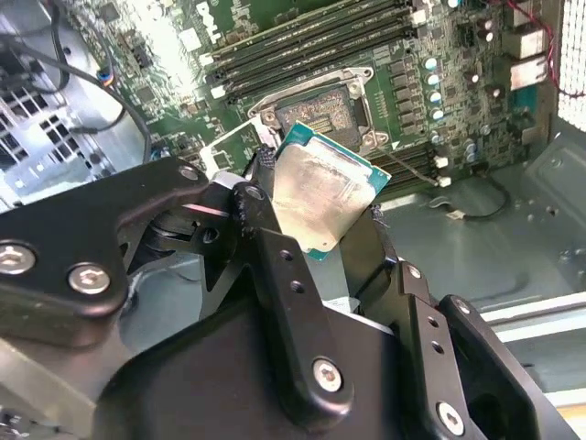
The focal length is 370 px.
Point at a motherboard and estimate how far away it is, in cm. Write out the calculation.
Pixel: (426, 84)
Opposite edges: (124, 94), (537, 94)
Apparent span = 537 − 124 = 413 px
Real span ≈ 31.8 cm
Distance = focal length × real span ÷ apparent span = 370 × 31.8 ÷ 413 = 28.5 cm
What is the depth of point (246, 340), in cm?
6.9
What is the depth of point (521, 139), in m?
0.278
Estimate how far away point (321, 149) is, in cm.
13.7
